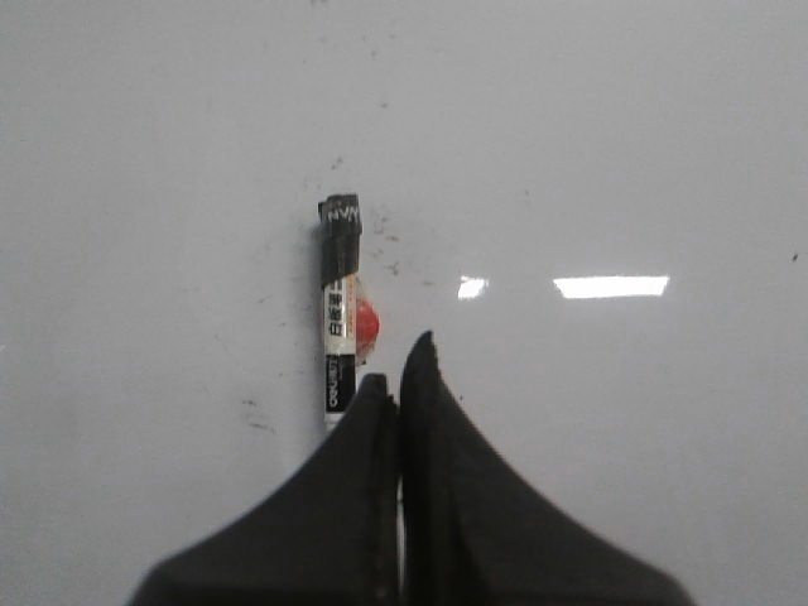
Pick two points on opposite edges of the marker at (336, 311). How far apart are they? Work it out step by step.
Physical span ≈ 1.6 cm
Edges: (324, 312), (357, 311)
Apparent span = √((357 − 324)² + (312 − 311)²) = 33 px
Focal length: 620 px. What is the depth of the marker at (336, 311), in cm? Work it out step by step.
Depth = focal length × physical span ÷ apparent span = 620 × 1.6 ÷ 33 = 30.1 cm
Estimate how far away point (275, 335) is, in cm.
32.0
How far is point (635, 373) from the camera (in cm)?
31.6
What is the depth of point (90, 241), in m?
0.333
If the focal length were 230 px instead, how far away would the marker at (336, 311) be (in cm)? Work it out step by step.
Depth = focal length × physical span ÷ apparent span = 230 × 1.6 ÷ 33 = 11.2 cm
